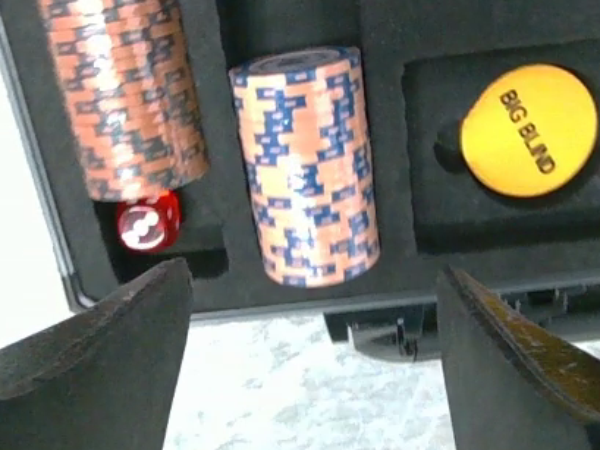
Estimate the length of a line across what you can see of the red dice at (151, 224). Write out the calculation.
Actual span ≈ 2.1 cm
Edge pixels: (119, 233), (180, 217)
Span in pixels = √((180 − 119)² + (233 − 217)²) = 63 px
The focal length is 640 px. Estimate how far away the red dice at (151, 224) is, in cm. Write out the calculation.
Distance from the camera = focal length × actual span / span in pixels = 640 × 2.1 / 63 = 21.3 cm
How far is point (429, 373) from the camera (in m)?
0.30
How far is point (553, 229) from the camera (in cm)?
22.4
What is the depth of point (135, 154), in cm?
18.3
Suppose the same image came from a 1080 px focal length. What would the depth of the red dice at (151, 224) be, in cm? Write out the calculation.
Distance from the camera = focal length × actual span / span in pixels = 1080 × 2.1 / 63 = 36.0 cm
